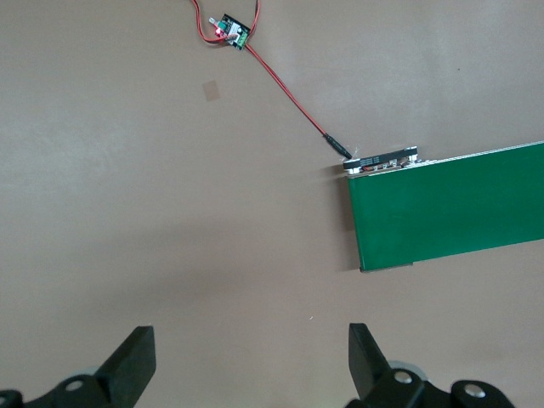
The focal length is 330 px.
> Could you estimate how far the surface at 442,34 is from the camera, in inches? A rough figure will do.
About 20 in from the camera.
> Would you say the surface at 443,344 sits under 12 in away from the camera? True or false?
false
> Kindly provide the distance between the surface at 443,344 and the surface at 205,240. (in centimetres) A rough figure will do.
About 49 cm.
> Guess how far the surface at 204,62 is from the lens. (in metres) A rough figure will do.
0.53 m or so.
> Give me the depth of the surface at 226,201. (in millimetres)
About 574 mm from the camera.
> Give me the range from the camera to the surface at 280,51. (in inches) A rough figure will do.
It's 21 in away.
